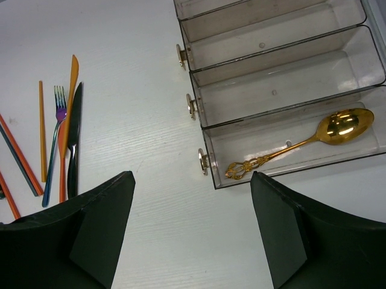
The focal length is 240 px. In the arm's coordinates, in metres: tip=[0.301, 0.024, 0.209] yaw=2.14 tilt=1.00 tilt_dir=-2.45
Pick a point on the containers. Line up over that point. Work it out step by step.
Containers: at (271, 60)
Spot straight below the gripper: (219, 175)
Error right in the image ~ 0.079 m
Error up in the image ~ 0.162 m
Image right, in the arm's axes = (cos(yaw), sin(yaw)) = (cos(2.14), sin(2.14)) = (-0.539, 0.842)
Image up, in the arm's axes = (-sin(yaw), cos(yaw)) = (-0.842, -0.539)
Move = error right * image right + error up * image up = 0.079 * (-0.539, 0.842) + 0.162 * (-0.842, -0.539) = (-0.179, -0.021) m
New position = tip + move = (0.301, 0.024) + (-0.179, -0.021) = (0.122, 0.003) m
Length of the move = sqrt((-0.179)**2 + (-0.021)**2) = 0.180 m
Lined up before the move (within 0.02 m)? 0.180 >= 0.02, so no
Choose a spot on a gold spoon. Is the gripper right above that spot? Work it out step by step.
Gold spoon: at (302, 145)
Spot straight below the gripper: (219, 175)
Error right in the image ~ 0.117 m
Error up in the image ~ 0.042 m
Image right, in the arm's axes = (cos(yaw), sin(yaw)) = (cos(2.14), sin(2.14)) = (-0.539, 0.842)
Image up, in the arm's axes = (-sin(yaw), cos(yaw)) = (-0.842, -0.539)
Move = error right * image right + error up * image up = 0.117 * (-0.539, 0.842) + 0.042 * (-0.842, -0.539) = (-0.098, 0.076) m
New position = tip + move = (0.301, 0.024) + (-0.098, 0.076) = (0.203, 0.100) m
Length of the move = sqrt((-0.098)**2 + 0.076**2) = 0.124 m
Lined up (within 0.02 m)? 0.124 >= 0.02, so no
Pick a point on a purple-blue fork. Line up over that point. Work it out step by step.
Purple-blue fork: at (55, 138)
Spot straight below the gripper: (219, 175)
Error right in the image ~ -0.286 m
Error up in the image ~ 0.065 m
Image right, in the arm's axes = (cos(yaw), sin(yaw)) = (cos(2.14), sin(2.14)) = (-0.539, 0.842)
Image up, in the arm's axes = (-sin(yaw), cos(yaw)) = (-0.842, -0.539)
Move = error right * image right + error up * image up = -0.286 * (-0.539, 0.842) + 0.065 * (-0.842, -0.539) = (0.099, -0.276) m
New position = tip + move = (0.301, 0.024) + (0.099, -0.276) = (0.400, -0.252) m
Length of the move = sqrt(0.099**2 + (-0.276)**2) = 0.293 m
Lined up before the move (within 0.02 m)? 0.293 >= 0.02, so no
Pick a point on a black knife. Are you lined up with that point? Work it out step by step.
Black knife: at (74, 138)
Spot straight below the gripper: (219, 175)
Error right in the image ~ -0.246 m
Error up in the image ~ 0.064 m
Image right, in the arm's axes = (cos(yaw), sin(yaw)) = (cos(2.14), sin(2.14)) = (-0.539, 0.842)
Image up, in the arm's axes = (-sin(yaw), cos(yaw)) = (-0.842, -0.539)
Move = error right * image right + error up * image up = -0.246 * (-0.539, 0.842) + 0.064 * (-0.842, -0.539) = (0.079, -0.242) m
New position = tip + move = (0.301, 0.024) + (0.079, -0.242) = (0.380, -0.218) m
Length of the move = sqrt(0.079**2 + (-0.242)**2) = 0.255 m
Lined up (within 0.02 m)? 0.255 >= 0.02, so no
